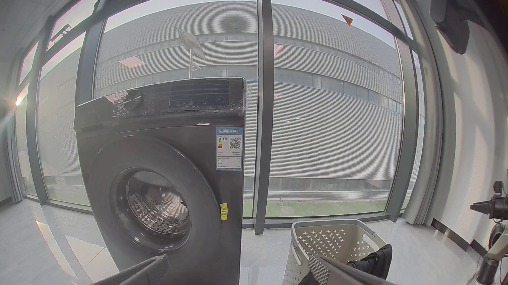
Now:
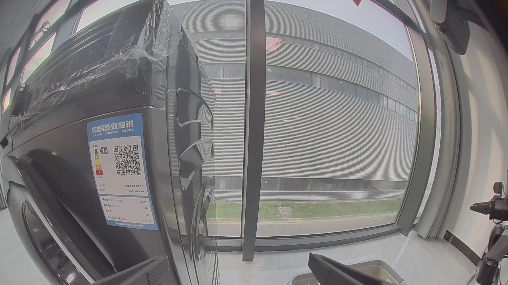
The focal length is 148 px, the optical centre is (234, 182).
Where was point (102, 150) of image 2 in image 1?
[223, 138]
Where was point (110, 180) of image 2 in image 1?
[225, 150]
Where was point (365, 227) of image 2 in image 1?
[355, 214]
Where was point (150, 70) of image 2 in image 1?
[245, 113]
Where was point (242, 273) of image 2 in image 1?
[254, 243]
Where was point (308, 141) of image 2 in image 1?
[305, 141]
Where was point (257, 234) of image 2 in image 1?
[266, 215]
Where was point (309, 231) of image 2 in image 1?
[307, 214]
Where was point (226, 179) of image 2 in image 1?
hidden
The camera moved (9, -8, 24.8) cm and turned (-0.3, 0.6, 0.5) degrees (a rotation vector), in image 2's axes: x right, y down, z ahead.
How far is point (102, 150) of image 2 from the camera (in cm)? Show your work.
Match in image 1: (223, 138)
Lens distortion: too large to triangulate
Depth ~ 10.6 cm
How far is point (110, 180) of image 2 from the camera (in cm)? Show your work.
Match in image 1: (225, 150)
Lens distortion: too large to triangulate
Depth ~ 11.6 cm
